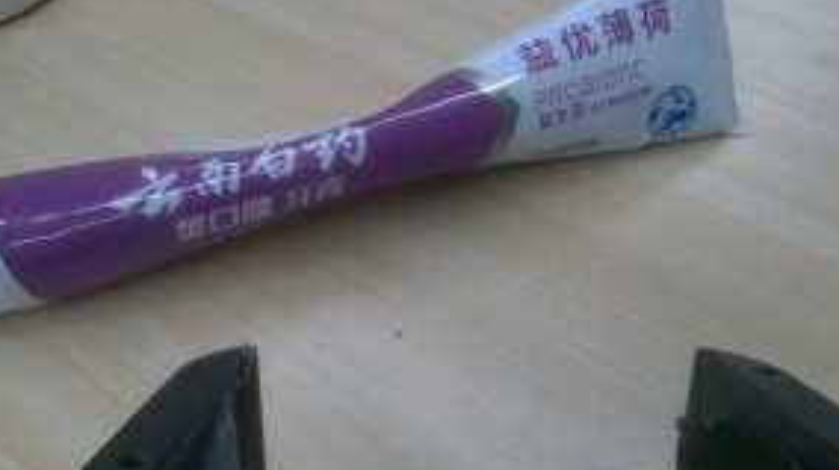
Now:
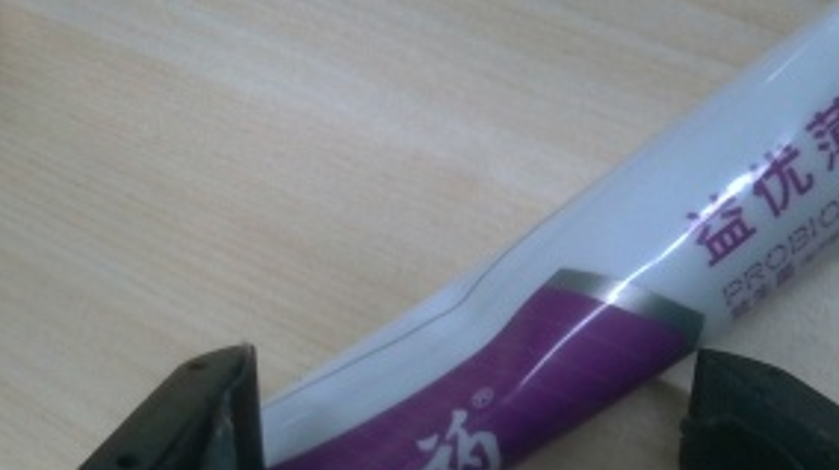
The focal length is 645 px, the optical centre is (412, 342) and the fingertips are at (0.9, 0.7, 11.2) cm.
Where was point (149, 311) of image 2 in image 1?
[133, 117]
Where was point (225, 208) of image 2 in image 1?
[215, 68]
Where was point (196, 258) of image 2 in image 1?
[182, 92]
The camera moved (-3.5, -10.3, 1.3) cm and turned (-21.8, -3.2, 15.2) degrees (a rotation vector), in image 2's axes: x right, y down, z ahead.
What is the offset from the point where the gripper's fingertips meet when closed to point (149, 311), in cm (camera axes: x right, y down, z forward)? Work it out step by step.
Match in image 1: (133, 117)
Lens distortion: small
With the camera's turn undone = (133, 117) rotated by (21.8, 3.2, -15.2) degrees = (27, -100)
Disparity in y = -100 - 311 = -411 px
Pixels from centre = -100 - 342 = -442 px
Depth = (focal length · move down - pixels from centre · move ahead) / disparity = (645 · (-10.3) - (-442) · 1.3) / (-411) = (-6643.5 - (-574.6)) / (-411) = -6068.9 / (-411) = 14.8 cm
Right of the camera = (x - centre x) · depth / focal length = (149 - 412) · 14.8 / 645 = -6.0 cm
Down from the camera = (y - centre y) · depth / focal length = (311 - 342) · 14.8 / 645 = -0.7 cm
Offset = (right, down, depth) - fingertips = (-6.0, -0.7, 14.8) - (0.9, 0.7, 11.2) = (-6.9, -1.4, 3.6) cm
Between the fingers? no
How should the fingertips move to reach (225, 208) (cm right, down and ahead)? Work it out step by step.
Match in image 1: (215, 68)
Lens distortion: small
With the camera's turn undone = (215, 68) rotated by (21.8, 3.2, -15.2) degrees = (89, -201)
Disparity in y = -201 - 208 = -409 px
Pixels from centre = -201 - 342 = -543 px
Depth = (focal length · move down - pixels from centre · move ahead) / disparity = (645 · (-10.3) - (-543) · 1.3) / (-409) = (-6643.5 - (-705.9)) / (-409) = -5937.6 / (-409) = 14.5 cm
Right of the camera = (x - centre x) · depth / focal length = (225 - 412) · 14.5 / 645 = -4.2 cm
Down from the camera = (y - centre y) · depth / focal length = (208 - 342) · 14.5 / 645 = -3.0 cm
Offset = (right, down, depth) - fingertips = (-4.2, -3.0, 14.5) - (0.9, 0.7, 11.2) = (-5.1, -3.7, 3.3) cm
Between the fingers? no
